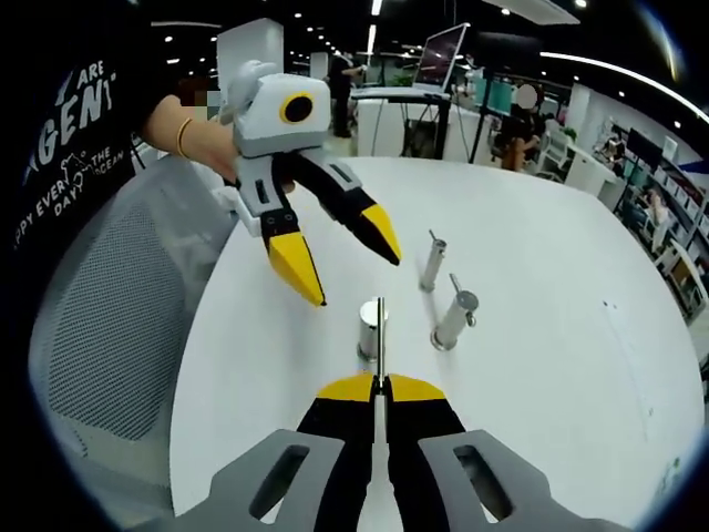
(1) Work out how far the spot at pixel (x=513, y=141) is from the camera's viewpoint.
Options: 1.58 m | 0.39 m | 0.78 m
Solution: 1.58 m
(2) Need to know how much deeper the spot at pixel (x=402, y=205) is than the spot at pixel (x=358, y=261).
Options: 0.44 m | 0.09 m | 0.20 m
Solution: 0.09 m
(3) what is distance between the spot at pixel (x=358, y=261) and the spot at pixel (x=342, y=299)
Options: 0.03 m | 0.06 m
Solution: 0.06 m
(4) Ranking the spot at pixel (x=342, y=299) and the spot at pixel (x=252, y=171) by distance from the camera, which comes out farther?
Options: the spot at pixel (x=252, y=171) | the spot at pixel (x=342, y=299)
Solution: the spot at pixel (x=342, y=299)
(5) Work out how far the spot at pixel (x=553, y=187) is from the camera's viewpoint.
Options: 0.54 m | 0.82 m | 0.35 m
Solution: 0.54 m
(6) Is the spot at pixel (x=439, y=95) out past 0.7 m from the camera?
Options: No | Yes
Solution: No
